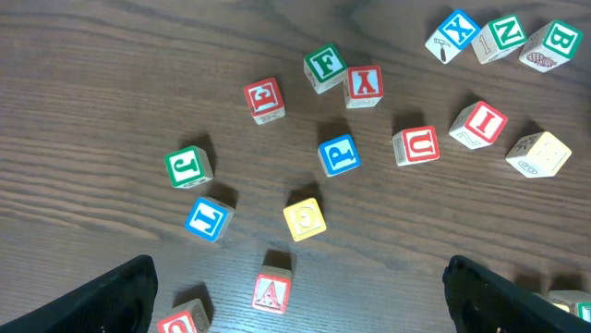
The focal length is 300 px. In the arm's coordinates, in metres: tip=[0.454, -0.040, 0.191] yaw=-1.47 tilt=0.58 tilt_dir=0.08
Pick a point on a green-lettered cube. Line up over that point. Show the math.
Green-lettered cube: pixel (187, 161)
Where the gripper would land: (293, 228)
Error right in the picture ≈ -0.095 m
Error up in the picture ≈ 0.058 m
Picture right, in the arm's axes = (cos(yaw), sin(yaw)) = (cos(-1.47), sin(-1.47)) = (0.101, -0.995)
Picture up, in the arm's axes = (-sin(yaw), cos(yaw)) = (0.995, 0.101)
Move = error right × picture right + error up × picture up = -0.095 × (0.101, -0.995) + 0.058 × (0.995, 0.101) = (0.048, 0.100) m
New position = tip + move = (0.454, -0.040) + (0.048, 0.100) = (0.502, 0.060) m
Distance to move = √(0.048² + 0.100²) = 0.111 m
Lined up to begin with (within 0.02 m)? 0.111 ≥ 0.02, so no
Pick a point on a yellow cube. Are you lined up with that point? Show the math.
Yellow cube: pixel (307, 225)
Where the gripper would land: (293, 228)
Error right in the picture ≈ 0.011 m
Error up in the picture ≈ 0.004 m
Picture right, in the arm's axes = (cos(yaw), sin(yaw)) = (cos(-1.47), sin(-1.47)) = (0.101, -0.995)
Picture up, in the arm's axes = (-sin(yaw), cos(yaw)) = (0.995, 0.101)
Move = error right × picture right + error up × picture up = 0.011 × (0.101, -0.995) + 0.004 × (0.995, 0.101) = (0.005, -0.011) m
New position = tip + move = (0.454, -0.040) + (0.005, -0.011) = (0.459, -0.051) m
Distance to move = √(0.005² + (-0.011)²) = 0.012 m
Lined up (within 0.02 m)? 0.012 < 0.02, so yes
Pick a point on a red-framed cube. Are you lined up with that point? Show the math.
Red-framed cube: pixel (261, 92)
Where the gripper would land: (293, 228)
Error right in the picture ≈ -0.030 m
Error up in the picture ≈ 0.122 m
Picture right, in the arm's axes = (cos(yaw), sin(yaw)) = (cos(-1.47), sin(-1.47)) = (0.101, -0.995)
Picture up, in the arm's axes = (-sin(yaw), cos(yaw)) = (0.995, 0.101)
Move = error right × picture right + error up × picture up = -0.030 × (0.101, -0.995) + 0.122 × (0.995, 0.101) = (0.118, 0.042) m
New position = tip + move = (0.454, -0.040) + (0.118, 0.042) = (0.572, 0.002) m
Distance to move = √(0.118² + 0.042²) = 0.125 m
Lined up (within 0.02 m)? 0.125 ≥ 0.02, so no
